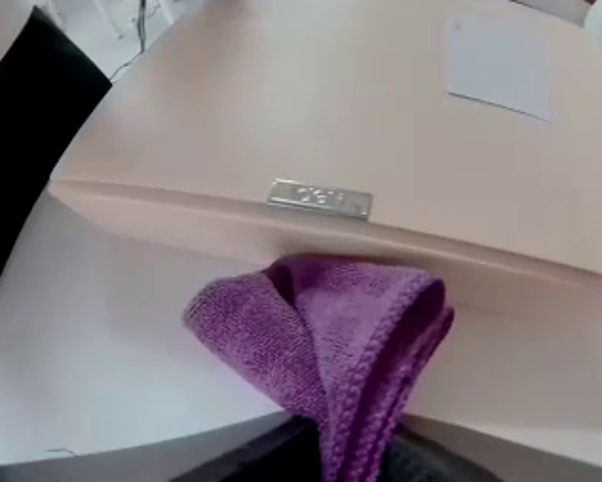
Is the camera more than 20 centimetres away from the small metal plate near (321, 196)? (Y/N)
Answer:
N.
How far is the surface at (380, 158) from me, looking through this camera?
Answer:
The camera is 10.6 centimetres from the surface at (380, 158).
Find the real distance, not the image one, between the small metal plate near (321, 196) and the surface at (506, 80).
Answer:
The distance is about 11.9 centimetres.
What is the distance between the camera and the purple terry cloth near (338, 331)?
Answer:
I'd say 9.6 centimetres.
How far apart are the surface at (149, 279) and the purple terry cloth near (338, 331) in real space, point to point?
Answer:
Approximately 13.6 centimetres.
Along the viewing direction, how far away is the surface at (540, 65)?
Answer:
It's 12.0 centimetres away.
